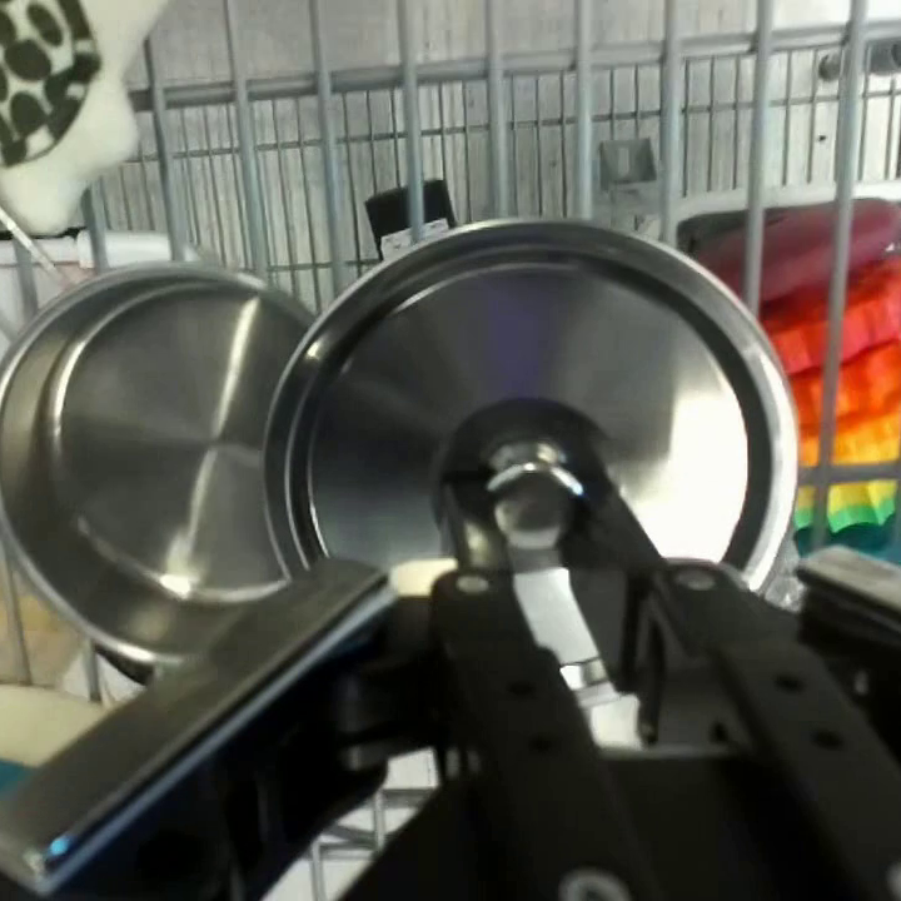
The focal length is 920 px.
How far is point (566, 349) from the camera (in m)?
0.17
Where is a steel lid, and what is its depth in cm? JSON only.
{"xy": [386, 363], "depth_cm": 18.0}
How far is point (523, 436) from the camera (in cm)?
17.1
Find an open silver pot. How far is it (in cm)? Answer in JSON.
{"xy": [142, 464], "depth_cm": 21.7}
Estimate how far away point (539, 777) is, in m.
0.08
